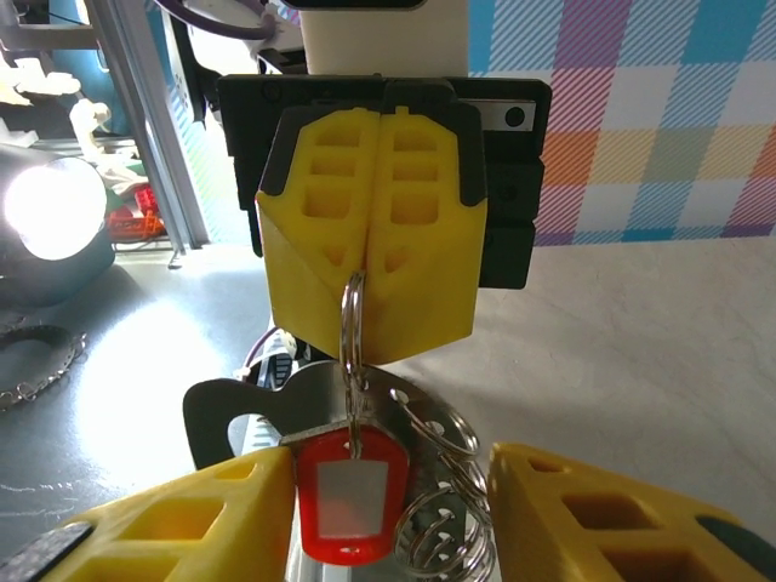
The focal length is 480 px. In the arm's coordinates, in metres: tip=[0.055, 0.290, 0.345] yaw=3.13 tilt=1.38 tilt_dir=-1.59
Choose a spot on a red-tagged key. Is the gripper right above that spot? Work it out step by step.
Red-tagged key: pixel (352, 497)
Spot straight below the gripper: (390, 472)
Offset right in the image ≈ -0.008 m
Offset up in the image ≈ -0.001 m
Image right, in the arm's axes = (cos(yaw), sin(yaw)) = (cos(3.13), sin(3.13)) = (-1.000, 0.012)
Image up, in the arm's axes = (-sin(yaw), cos(yaw)) = (-0.012, -1.000)
Move = offset right * image right + offset up * image up = -0.008 * (-1.000, 0.012) + (-0.001) * (-0.012, -1.000) = (0.008, 0.001) m
Target = tip + move = (0.055, 0.290) + (0.008, 0.001) = (0.063, 0.291) m
Distance to move = sqrt(0.008^2 + 0.001^2) = 0.008 m
Lined up (within 0.02 m)? 0.008 < 0.02, so yes
